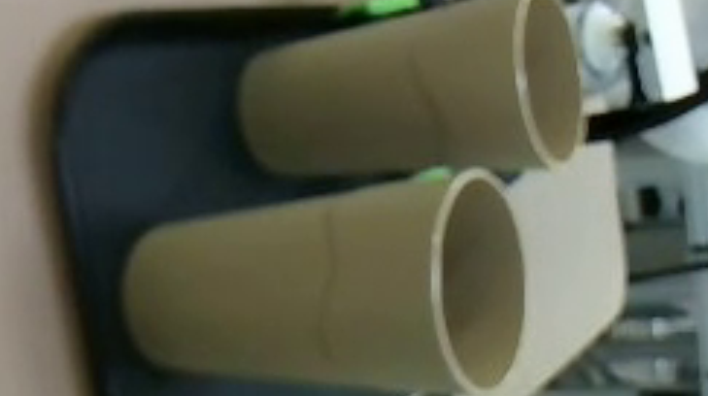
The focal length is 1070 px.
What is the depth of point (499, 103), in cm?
45.7
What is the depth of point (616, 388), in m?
2.945
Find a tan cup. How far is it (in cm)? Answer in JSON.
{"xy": [386, 286], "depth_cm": 37.1}
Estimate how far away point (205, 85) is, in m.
0.510
